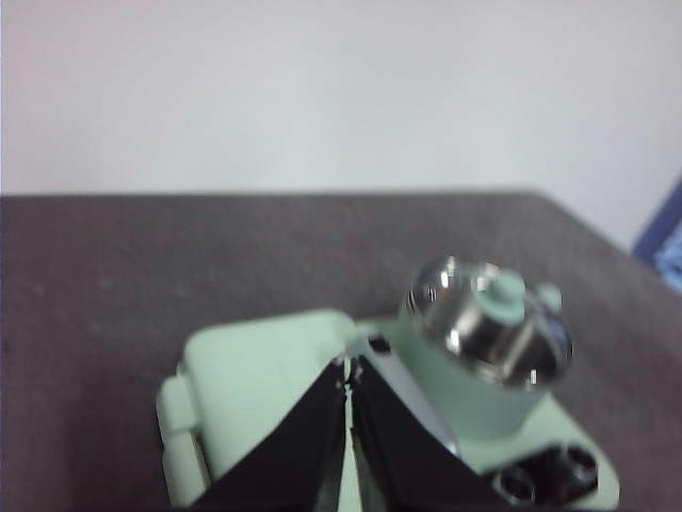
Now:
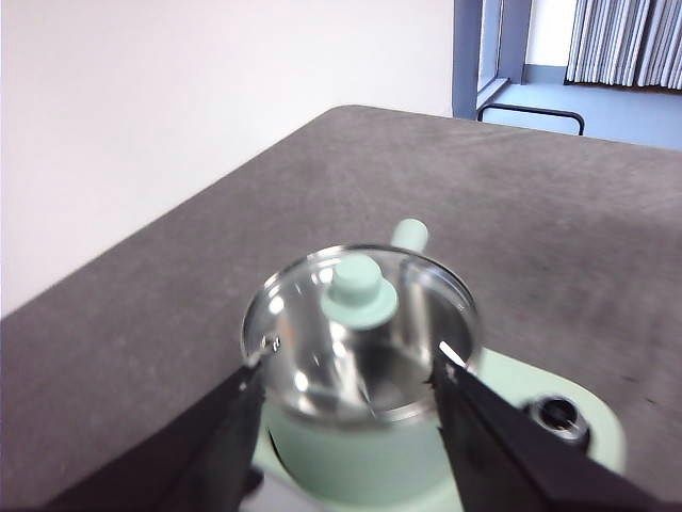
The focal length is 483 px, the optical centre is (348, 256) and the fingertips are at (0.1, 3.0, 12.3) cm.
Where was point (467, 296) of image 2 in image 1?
[566, 348]
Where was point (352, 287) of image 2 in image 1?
[501, 290]
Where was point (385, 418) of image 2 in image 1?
[475, 365]
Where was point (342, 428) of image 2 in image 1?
[448, 354]
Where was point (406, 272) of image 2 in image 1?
[532, 311]
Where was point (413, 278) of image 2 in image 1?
[535, 319]
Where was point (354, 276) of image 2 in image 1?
[507, 286]
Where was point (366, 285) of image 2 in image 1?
[511, 296]
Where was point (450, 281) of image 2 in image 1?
[560, 336]
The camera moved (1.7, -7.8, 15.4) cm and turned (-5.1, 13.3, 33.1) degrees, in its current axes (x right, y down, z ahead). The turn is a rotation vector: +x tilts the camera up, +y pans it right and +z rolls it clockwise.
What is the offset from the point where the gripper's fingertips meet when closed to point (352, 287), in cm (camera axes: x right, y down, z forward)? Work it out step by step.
Match in image 1: (501, 290)
Lens distortion: small
With the camera's turn undone = (501, 290) rotated by (5.1, -13.3, -33.1) degrees = (372, 194)
Shift in y = 194 - 287 = -93 px
Pixels from centre = 194 - 256 = -62 px
Depth = (focal length * move down - pixels from centre * move ahead) / shift = (483 * (-7.8) - (-62) * 15.4) / (-93) = (-3767.4 - (-954.8)) / (-93) = -2812.6 / (-93) = 30.2 cm
Right of the camera = (x - centre x) * depth / focal length = (352 - 348) * 30.2 / 483 = 0.3 cm
Down from the camera = (y - centre y) * depth / focal length = (287 - 256) * 30.2 / 483 = 1.9 cm
From the fingertips = (right, down, depth) - fingertips = (0.3, 1.9, 30.2) - (0.1, 3.0, 12.3) = (0.2, -1.1, 17.9) cm
Is that point where the fingertips would close? no
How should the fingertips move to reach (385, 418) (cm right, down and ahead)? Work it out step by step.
Match in image 1: (475, 365)
Lens distortion: small
With the camera's turn undone = (475, 365) rotated by (5.1, -13.3, -33.1) degrees = (390, 268)
Shift in y = 268 - 418 = -150 px
Pixels from centre = 268 - 256 = 12 px
Depth = (focal length * move down - pixels from centre * move ahead) / shift = (483 * (-7.8) - 12 * 15.4) / (-150) = (-3767.4 - 184.8) / (-150) = -3952.2 / (-150) = 26.3 cm
Right of the camera = (x - centre x) * depth / focal length = (385 - 348) * 26.3 / 483 = 2.0 cm
Down from the camera = (y - centre y) * depth / focal length = (418 - 256) * 26.3 / 483 = 8.8 cm
From the fingertips = (right, down, depth) - fingertips = (2.0, 8.8, 26.3) - (0.1, 3.0, 12.3) = (1.9, 5.8, 14.0) cm
Is that point where the fingertips would close? no
